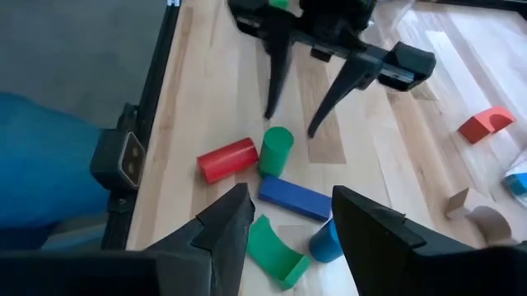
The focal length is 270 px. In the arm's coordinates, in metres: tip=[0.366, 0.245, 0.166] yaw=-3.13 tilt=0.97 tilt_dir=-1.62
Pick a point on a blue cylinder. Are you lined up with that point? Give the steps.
Blue cylinder: at (329, 241)
Going straight down, the gripper lands at: (264, 270)
Offset right in the picture ≈ 0.050 m
Offset up in the picture ≈ 0.015 m
Picture right, in the arm's axes = (cos(yaw), sin(yaw)) = (cos(-3.13), sin(-3.13)) = (-1.000, -0.012)
Picture up, in the arm's axes = (-sin(yaw), cos(yaw)) = (0.012, -1.000)
Move = offset right * picture right + offset up * picture up = 0.050 * (-1.000, -0.012) + 0.015 * (0.012, -1.000) = (-0.050, -0.016) m
Target = tip + move = (0.366, 0.245) + (-0.050, -0.016) = (0.316, 0.229) m
Length of the move = sqrt((-0.050)^2 + (-0.016)^2) = 0.052 m
Lined up (within 0.02 m)? 0.052 >= 0.02, so no
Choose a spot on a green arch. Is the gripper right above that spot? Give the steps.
Green arch: at (276, 255)
Going straight down, the gripper lands at: (264, 270)
Offset right in the picture ≈ 0.011 m
Offset up in the picture ≈ 0.013 m
Picture right, in the arm's axes = (cos(yaw), sin(yaw)) = (cos(-3.13), sin(-3.13)) = (-1.000, -0.012)
Picture up, in the arm's axes = (-sin(yaw), cos(yaw)) = (0.012, -1.000)
Move = offset right * picture right + offset up * picture up = 0.011 * (-1.000, -0.012) + 0.013 * (0.012, -1.000) = (-0.011, -0.013) m
Target = tip + move = (0.366, 0.245) + (-0.011, -0.013) = (0.355, 0.232) m
Length of the move = sqrt((-0.011)^2 + (-0.013)^2) = 0.017 m
Lined up (within 0.02 m)? 0.017 < 0.02, so yes
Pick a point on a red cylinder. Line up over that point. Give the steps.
Red cylinder: at (226, 159)
Going straight down, the gripper lands at: (264, 270)
Offset right in the picture ≈ -0.041 m
Offset up in the picture ≈ 0.100 m
Picture right, in the arm's axes = (cos(yaw), sin(yaw)) = (cos(-3.13), sin(-3.13)) = (-1.000, -0.012)
Picture up, in the arm's axes = (-sin(yaw), cos(yaw)) = (0.012, -1.000)
Move = offset right * picture right + offset up * picture up = -0.041 * (-1.000, -0.012) + 0.100 * (0.012, -1.000) = (0.042, -0.100) m
Target = tip + move = (0.366, 0.245) + (0.042, -0.100) = (0.408, 0.145) m
Length of the move = sqrt(0.042^2 + (-0.100)^2) = 0.108 m
Lined up to begin with (within 0.02 m)? 0.108 >= 0.02, so no
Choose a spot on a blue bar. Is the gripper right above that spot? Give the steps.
Blue bar: at (295, 197)
Going straight down, the gripper lands at: (264, 270)
Offset right in the picture ≈ 0.031 m
Offset up in the picture ≈ 0.069 m
Picture right, in the arm's axes = (cos(yaw), sin(yaw)) = (cos(-3.13), sin(-3.13)) = (-1.000, -0.012)
Picture up, in the arm's axes = (-sin(yaw), cos(yaw)) = (0.012, -1.000)
Move = offset right * picture right + offset up * picture up = 0.031 * (-1.000, -0.012) + 0.069 * (0.012, -1.000) = (-0.030, -0.069) m
Target = tip + move = (0.366, 0.245) + (-0.030, -0.069) = (0.336, 0.176) m
Length of the move = sqrt((-0.030)^2 + (-0.069)^2) = 0.075 m
Lined up (within 0.02 m)? 0.075 >= 0.02, so no
